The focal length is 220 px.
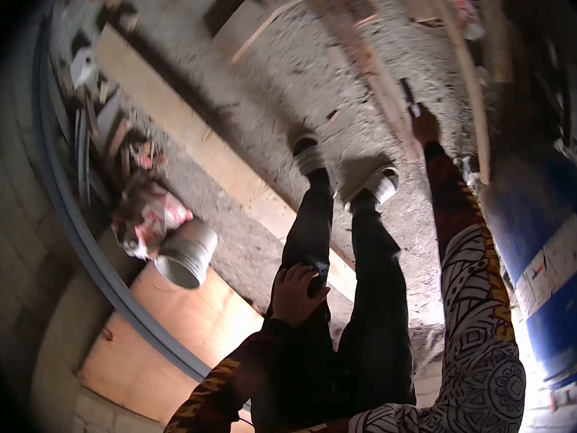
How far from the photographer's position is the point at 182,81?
713mm

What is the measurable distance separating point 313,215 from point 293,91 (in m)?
0.447

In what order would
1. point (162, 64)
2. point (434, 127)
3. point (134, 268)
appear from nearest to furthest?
point (434, 127) < point (162, 64) < point (134, 268)

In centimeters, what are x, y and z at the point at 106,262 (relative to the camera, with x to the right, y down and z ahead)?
(-92.0, 22.7, 81.2)

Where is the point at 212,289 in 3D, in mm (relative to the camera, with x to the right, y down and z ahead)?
(-550, 521, 1465)

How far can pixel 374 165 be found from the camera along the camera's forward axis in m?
0.805

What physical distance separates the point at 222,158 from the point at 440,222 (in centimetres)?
76.0

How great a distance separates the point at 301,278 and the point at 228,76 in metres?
0.735

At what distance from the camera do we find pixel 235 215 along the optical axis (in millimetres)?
1148

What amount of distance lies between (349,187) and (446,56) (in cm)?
66.9

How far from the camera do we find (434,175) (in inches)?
13.00

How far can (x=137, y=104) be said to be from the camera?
0.812 metres

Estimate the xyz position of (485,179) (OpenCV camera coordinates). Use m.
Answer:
(0.787, -0.153, 0.619)

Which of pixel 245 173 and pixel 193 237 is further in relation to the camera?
pixel 193 237

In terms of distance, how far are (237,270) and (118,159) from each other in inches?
43.16

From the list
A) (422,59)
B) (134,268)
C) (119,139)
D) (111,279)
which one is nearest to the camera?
(422,59)

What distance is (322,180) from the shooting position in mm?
826

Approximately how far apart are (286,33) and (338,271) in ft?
3.603

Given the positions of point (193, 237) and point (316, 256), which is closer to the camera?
point (316, 256)

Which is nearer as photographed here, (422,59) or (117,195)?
(422,59)

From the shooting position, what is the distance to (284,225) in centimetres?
98.3

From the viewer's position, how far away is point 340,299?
1.533 meters

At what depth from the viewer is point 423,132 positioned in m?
0.382
